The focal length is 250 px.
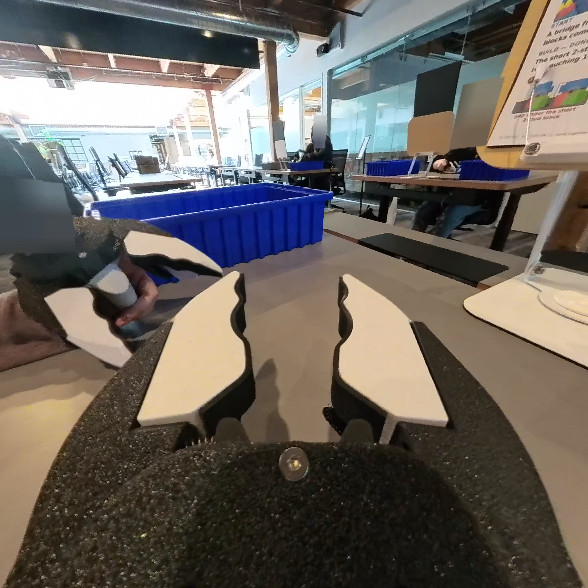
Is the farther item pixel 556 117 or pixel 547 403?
pixel 556 117

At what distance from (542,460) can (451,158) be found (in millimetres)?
2242

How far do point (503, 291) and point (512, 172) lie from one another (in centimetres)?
160.2

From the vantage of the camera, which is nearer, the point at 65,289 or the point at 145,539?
the point at 145,539

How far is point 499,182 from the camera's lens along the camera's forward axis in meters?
1.32

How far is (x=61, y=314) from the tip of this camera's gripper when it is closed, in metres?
0.17

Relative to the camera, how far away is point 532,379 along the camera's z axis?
20.4cm

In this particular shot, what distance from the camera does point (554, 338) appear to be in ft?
0.79

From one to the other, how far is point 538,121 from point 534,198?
3.72 meters

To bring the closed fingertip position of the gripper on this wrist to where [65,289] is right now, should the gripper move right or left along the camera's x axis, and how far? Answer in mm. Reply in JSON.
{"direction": "left", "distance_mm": 176}

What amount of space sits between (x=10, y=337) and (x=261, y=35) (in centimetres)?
564.5

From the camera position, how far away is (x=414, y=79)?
3700 mm

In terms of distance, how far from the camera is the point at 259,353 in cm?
24.5

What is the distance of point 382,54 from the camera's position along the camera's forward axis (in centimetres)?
403.6

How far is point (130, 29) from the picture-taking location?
363.5 centimetres

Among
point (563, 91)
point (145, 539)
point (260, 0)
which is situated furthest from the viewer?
point (260, 0)

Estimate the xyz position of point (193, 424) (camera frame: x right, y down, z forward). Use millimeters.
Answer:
(-25, 32, 60)

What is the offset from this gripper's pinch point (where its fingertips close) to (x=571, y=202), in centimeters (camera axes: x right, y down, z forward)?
(189.8, -61.6, 154.7)

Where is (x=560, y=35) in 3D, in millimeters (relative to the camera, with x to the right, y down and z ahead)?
(274, -265, 254)

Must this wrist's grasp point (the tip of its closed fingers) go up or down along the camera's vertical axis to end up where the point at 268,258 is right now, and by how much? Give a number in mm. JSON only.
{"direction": "up", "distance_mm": 58}

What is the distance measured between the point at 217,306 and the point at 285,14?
6187 millimetres

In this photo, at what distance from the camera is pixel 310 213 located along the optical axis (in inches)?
19.71

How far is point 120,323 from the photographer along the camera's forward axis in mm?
244

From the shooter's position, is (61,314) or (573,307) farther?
(573,307)

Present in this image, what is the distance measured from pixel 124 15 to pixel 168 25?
2.713ft

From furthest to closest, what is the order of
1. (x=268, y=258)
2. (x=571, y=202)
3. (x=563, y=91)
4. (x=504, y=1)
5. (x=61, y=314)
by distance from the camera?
(x=504, y=1), (x=571, y=202), (x=268, y=258), (x=563, y=91), (x=61, y=314)

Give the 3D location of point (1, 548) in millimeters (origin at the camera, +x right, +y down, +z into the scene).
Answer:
(-149, 130, 126)
